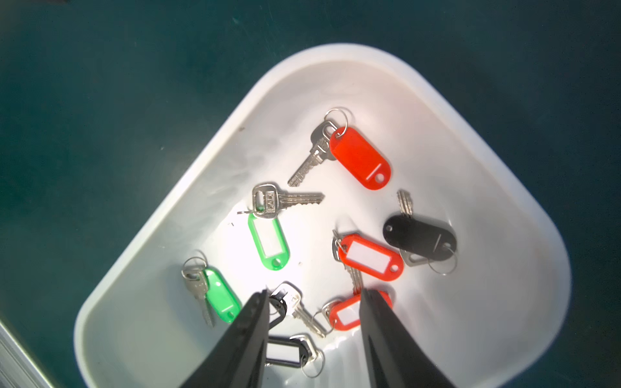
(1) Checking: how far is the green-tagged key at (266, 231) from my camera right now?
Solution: approx. 169mm
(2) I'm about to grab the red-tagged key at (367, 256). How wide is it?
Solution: approx. 22mm
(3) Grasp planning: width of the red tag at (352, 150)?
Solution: approx. 22mm
